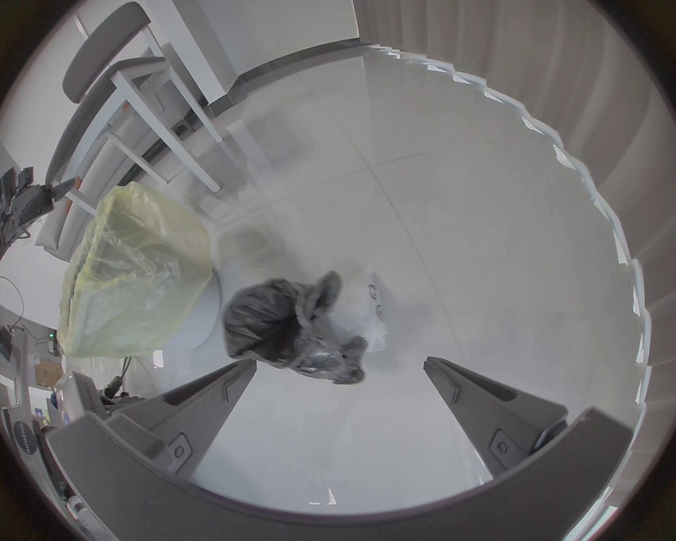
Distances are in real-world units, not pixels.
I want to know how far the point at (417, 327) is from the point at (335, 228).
21.1 centimetres
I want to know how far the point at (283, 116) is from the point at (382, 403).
87.0 centimetres
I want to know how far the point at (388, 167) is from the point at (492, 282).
29.4 centimetres
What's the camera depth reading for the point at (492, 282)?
23.6 centimetres
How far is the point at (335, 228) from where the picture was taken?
32.2 centimetres
